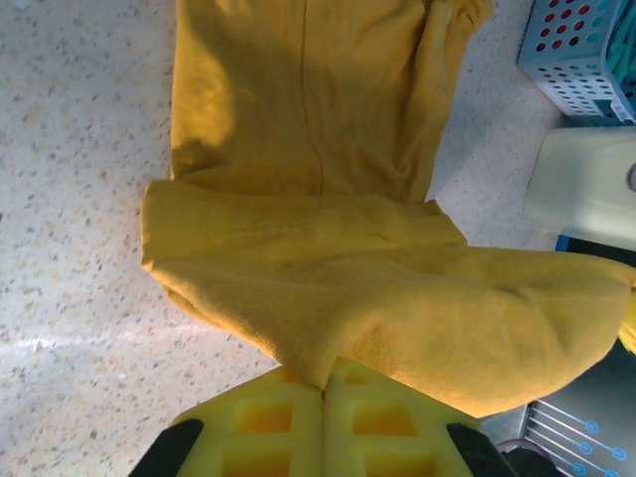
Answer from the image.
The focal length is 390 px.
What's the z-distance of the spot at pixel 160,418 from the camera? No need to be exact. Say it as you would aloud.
two hundred forty-three millimetres
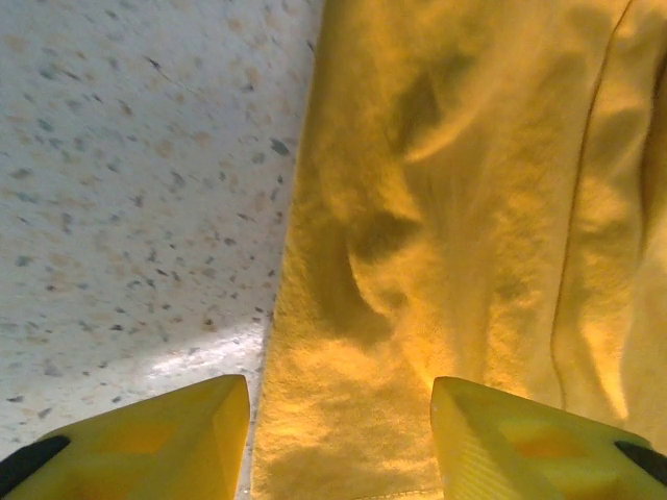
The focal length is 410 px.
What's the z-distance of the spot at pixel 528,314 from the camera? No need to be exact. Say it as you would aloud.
one hundred thirty-seven millimetres
